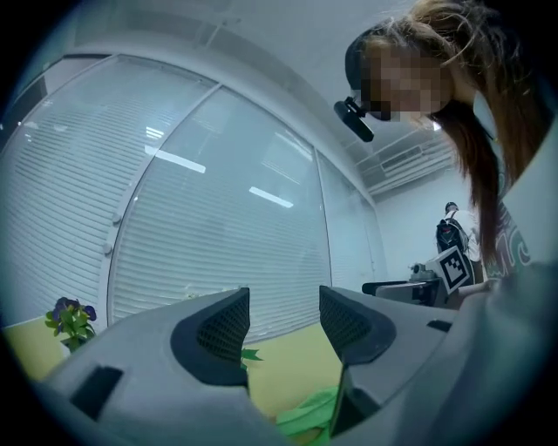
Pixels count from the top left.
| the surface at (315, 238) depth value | 85 cm |
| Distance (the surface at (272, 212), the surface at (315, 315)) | 64 cm |
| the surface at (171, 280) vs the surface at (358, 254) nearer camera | the surface at (171, 280) |
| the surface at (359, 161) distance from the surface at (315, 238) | 262 cm |
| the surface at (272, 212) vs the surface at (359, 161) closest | the surface at (272, 212) |
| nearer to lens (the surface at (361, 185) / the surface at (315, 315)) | the surface at (315, 315) |
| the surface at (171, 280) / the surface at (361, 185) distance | 285 cm |
